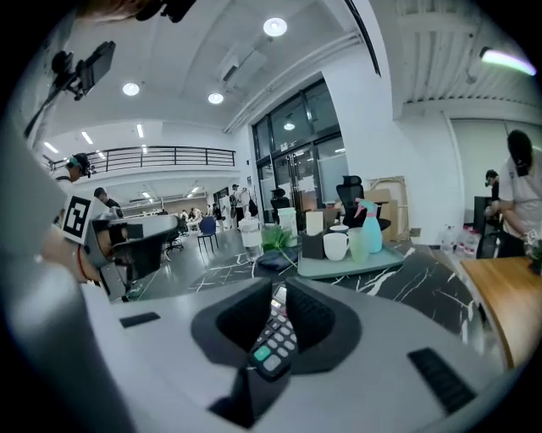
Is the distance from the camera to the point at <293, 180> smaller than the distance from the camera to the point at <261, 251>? no
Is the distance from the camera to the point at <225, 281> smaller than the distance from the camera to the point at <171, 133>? yes
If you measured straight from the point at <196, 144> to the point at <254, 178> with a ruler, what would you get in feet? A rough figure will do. about 9 ft
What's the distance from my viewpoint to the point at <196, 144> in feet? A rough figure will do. about 14 ft
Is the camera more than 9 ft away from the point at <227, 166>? yes
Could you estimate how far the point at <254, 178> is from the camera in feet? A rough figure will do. about 16 ft
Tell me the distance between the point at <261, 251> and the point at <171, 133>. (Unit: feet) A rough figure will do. about 19 ft
